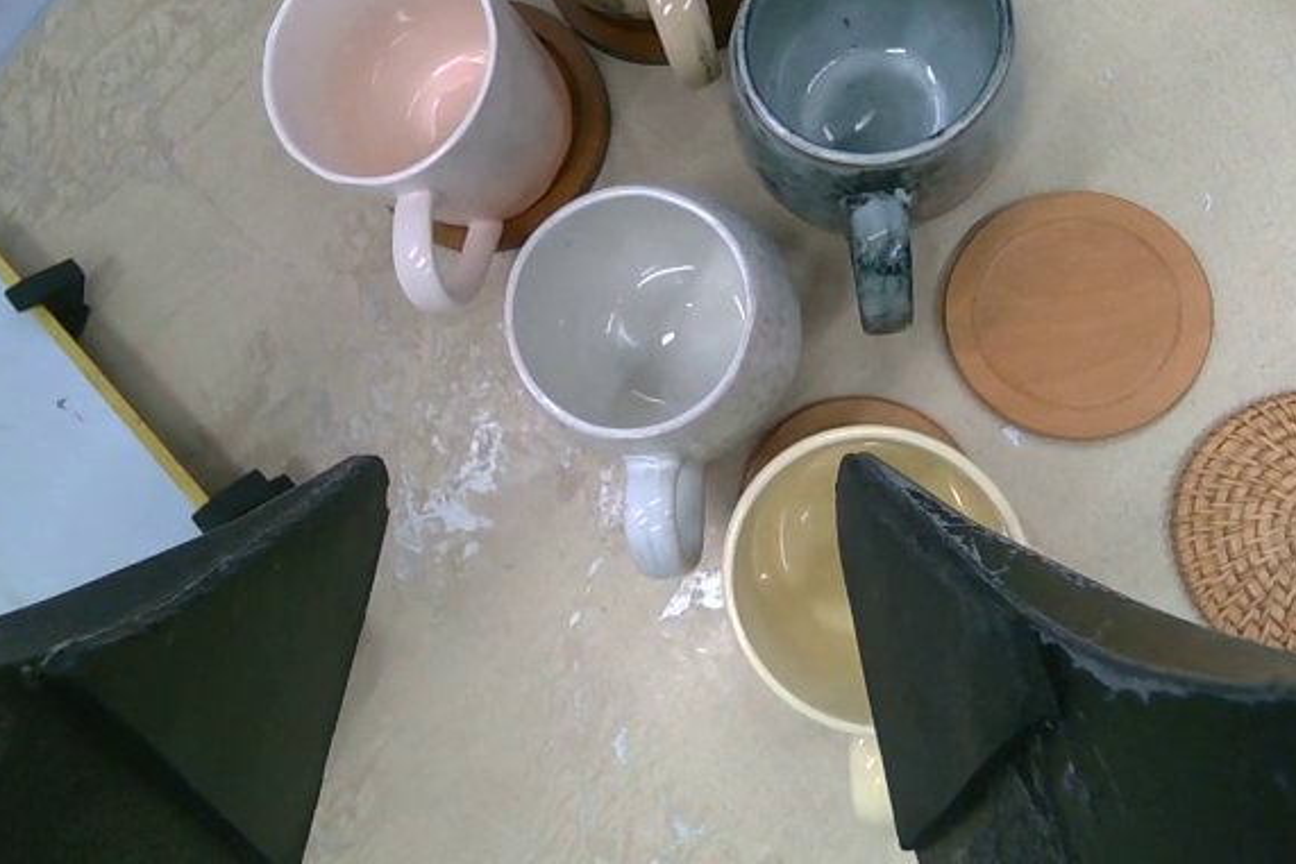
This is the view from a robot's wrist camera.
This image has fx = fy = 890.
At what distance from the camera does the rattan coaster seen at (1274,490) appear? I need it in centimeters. 29.5 centimeters from the camera.
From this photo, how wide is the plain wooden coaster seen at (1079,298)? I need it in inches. It measures about 3.5 inches.
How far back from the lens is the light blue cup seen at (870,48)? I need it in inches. It's 13.1 inches away.
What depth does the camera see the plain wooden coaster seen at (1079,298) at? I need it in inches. That's 12.4 inches.
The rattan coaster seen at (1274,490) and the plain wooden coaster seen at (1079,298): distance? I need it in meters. That's roughly 0.089 meters.
